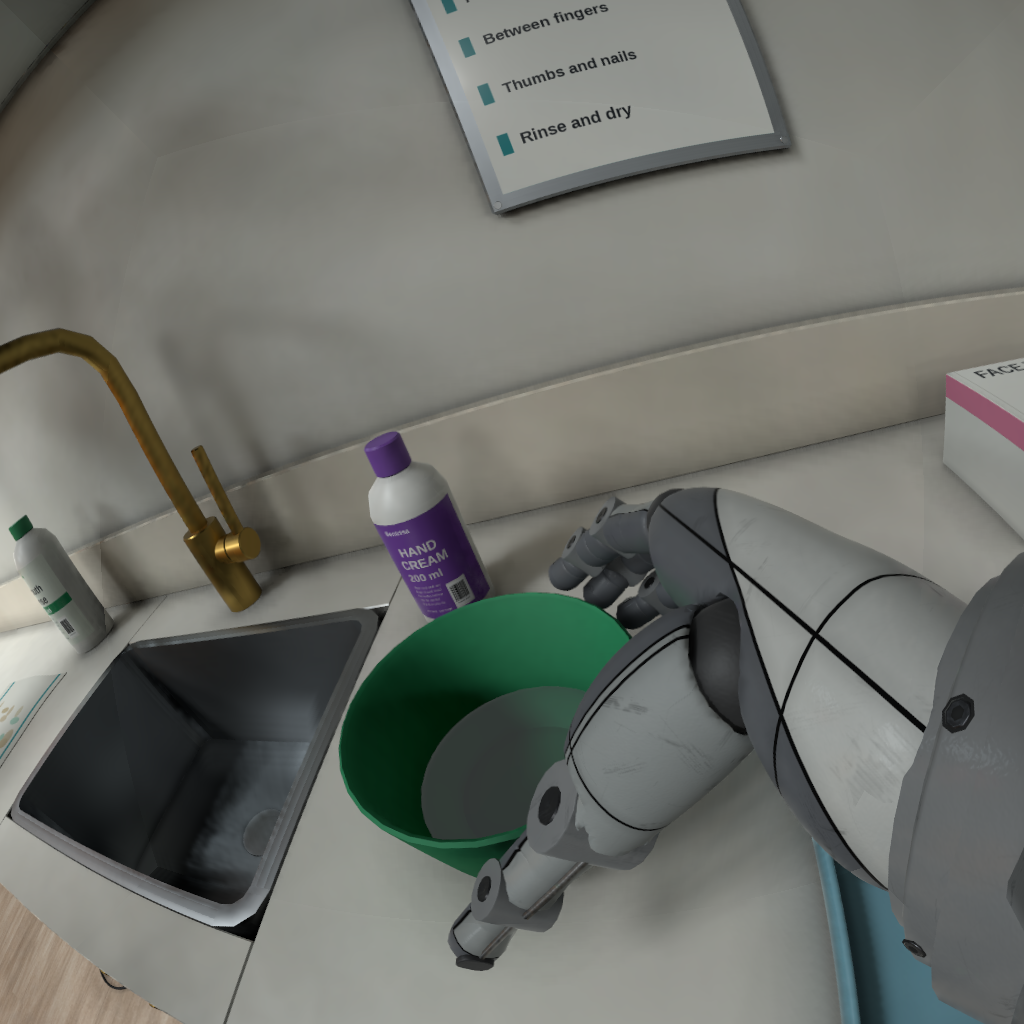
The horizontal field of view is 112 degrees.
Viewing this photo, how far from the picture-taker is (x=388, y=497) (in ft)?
0.962

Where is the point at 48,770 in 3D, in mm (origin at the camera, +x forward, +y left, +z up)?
(328, 457, -255)

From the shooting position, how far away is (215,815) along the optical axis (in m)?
0.430

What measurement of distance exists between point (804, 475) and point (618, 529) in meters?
0.261

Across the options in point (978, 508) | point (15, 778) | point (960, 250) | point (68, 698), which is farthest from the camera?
point (68, 698)

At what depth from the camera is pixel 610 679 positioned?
9.0 cm

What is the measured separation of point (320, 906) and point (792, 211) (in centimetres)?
51.3

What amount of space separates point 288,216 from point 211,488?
0.777 feet

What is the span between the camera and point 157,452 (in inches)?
15.39

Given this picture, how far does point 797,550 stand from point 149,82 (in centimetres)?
57.3

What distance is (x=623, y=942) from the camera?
5.60 inches

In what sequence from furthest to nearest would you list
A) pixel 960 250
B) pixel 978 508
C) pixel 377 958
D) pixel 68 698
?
pixel 68 698 → pixel 960 250 → pixel 978 508 → pixel 377 958

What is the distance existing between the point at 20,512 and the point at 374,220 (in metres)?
0.739

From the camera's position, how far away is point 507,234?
1.124ft

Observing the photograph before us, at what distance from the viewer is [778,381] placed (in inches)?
13.99

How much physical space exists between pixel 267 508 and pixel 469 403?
0.227 meters

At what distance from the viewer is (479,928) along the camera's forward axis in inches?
4.27

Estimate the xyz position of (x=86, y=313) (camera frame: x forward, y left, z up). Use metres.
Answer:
(0.397, 0.449, 0.209)

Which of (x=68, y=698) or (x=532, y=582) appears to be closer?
(x=532, y=582)

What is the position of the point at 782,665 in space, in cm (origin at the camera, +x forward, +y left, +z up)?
(6.2, -3.7, -2.1)

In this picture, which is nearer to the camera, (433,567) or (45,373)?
(433,567)

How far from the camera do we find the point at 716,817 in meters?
0.174

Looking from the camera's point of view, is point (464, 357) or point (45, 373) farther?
point (45, 373)
